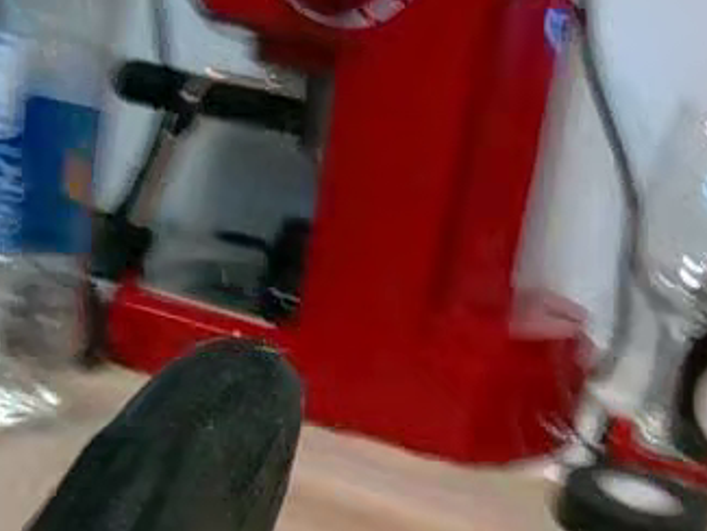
the point at (79, 499) depth (from camera) (centimeters) = 6.7
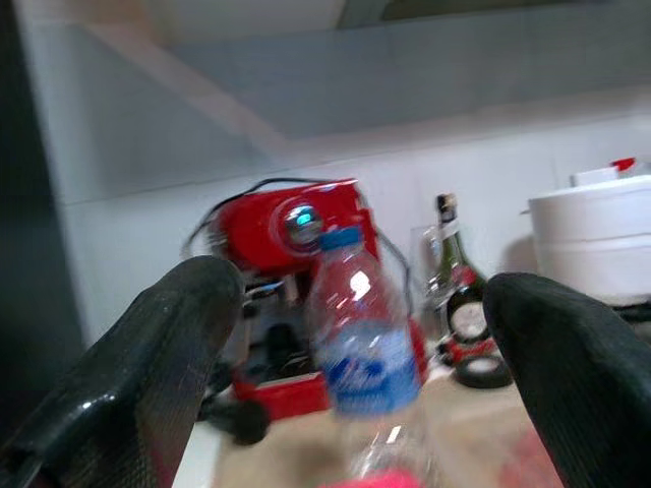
the point at (413, 234) depth (from camera) (centimeters) = 75.4
